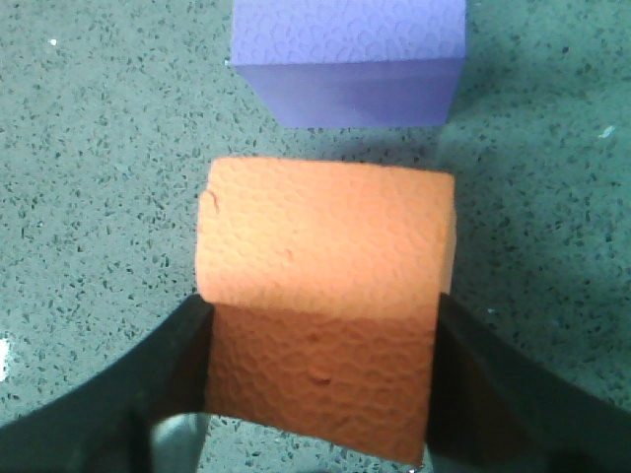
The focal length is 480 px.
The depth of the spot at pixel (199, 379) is 9.7 centimetres.
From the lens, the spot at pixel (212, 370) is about 10.2 centimetres away.
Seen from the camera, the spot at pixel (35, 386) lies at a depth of 19.4 centimetres.
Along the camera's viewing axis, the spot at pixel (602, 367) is 15.8 centimetres out.
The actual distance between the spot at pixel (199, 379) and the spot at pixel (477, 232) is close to 11.1 centimetres.
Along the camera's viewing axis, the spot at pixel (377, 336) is 9.8 centimetres out.
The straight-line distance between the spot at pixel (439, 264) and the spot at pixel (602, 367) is 9.8 centimetres.
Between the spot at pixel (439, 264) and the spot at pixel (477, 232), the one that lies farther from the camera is the spot at pixel (477, 232).
